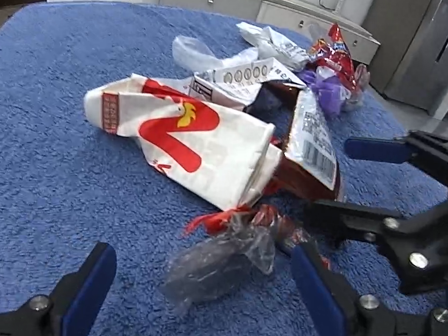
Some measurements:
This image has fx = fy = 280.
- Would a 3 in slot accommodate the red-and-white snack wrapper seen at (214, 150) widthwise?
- Yes.
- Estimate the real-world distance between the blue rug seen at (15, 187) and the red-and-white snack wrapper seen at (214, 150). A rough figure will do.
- Approximately 5 in.
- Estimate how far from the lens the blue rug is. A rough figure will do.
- Approximately 6 in.
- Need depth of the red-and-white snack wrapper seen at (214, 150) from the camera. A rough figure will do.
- Approximately 7 in.
